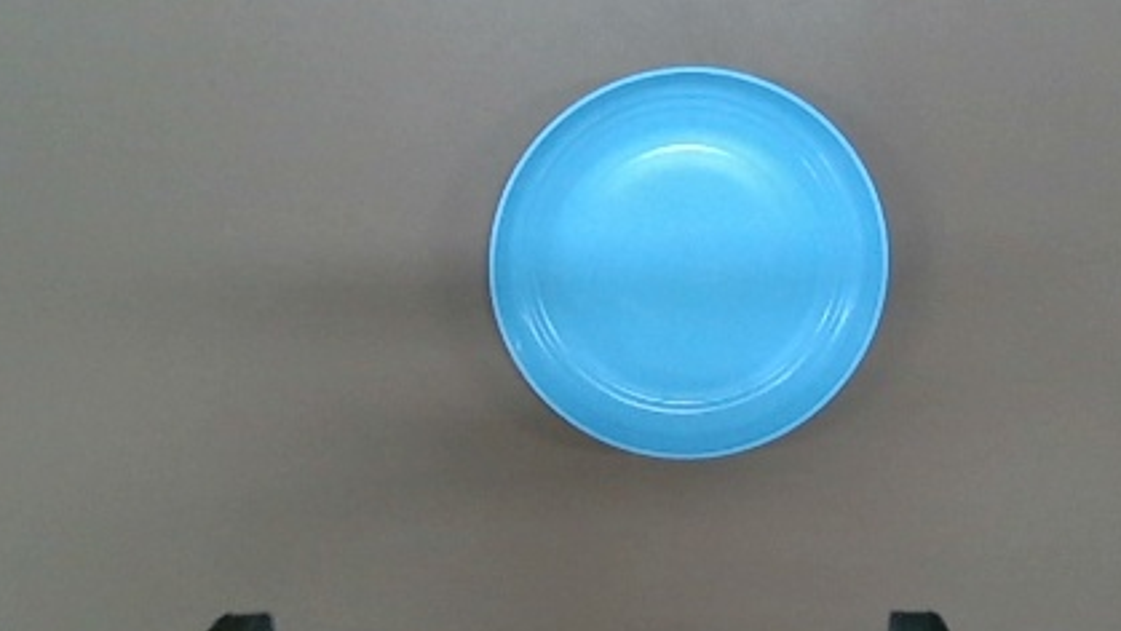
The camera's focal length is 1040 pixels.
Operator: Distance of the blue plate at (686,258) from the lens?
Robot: 532 mm
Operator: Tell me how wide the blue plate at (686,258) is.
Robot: 197 mm
